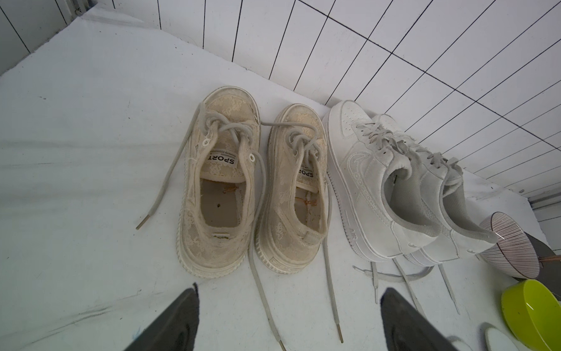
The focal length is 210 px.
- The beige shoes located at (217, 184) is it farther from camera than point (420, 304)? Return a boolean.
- false
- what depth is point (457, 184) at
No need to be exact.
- 315 mm
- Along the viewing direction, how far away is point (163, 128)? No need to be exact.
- 295 mm
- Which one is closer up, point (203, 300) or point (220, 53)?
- point (203, 300)
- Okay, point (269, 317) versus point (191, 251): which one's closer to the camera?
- point (191, 251)
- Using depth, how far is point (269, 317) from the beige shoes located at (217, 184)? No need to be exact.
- 157 mm
